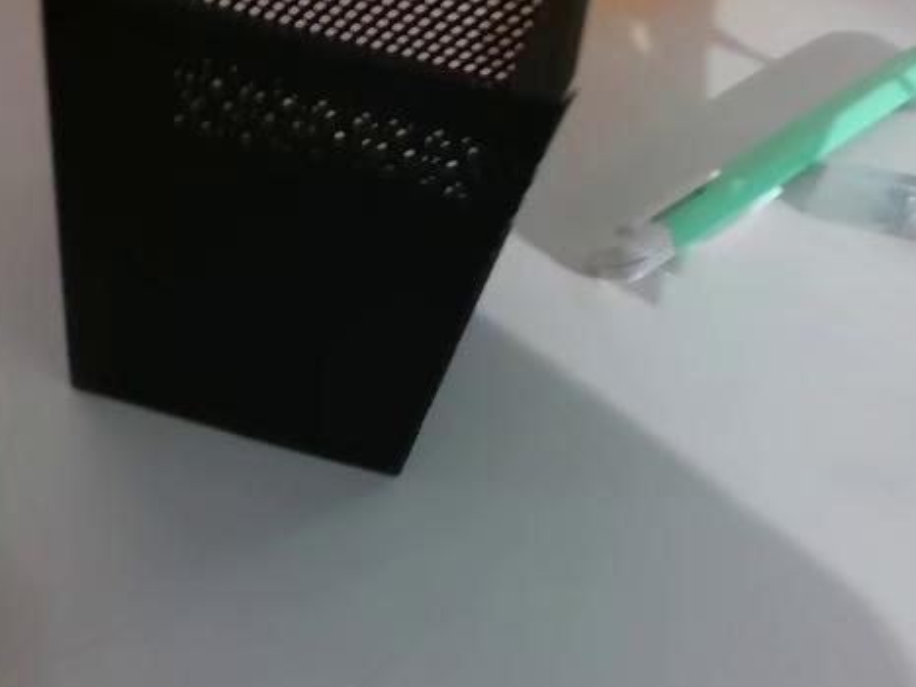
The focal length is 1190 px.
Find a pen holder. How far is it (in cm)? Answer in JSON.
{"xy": [320, 163], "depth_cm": 17.3}
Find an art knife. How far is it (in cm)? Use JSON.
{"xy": [787, 163], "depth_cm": 28.4}
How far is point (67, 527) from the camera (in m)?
0.23
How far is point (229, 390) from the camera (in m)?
0.23
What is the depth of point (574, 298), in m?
0.27
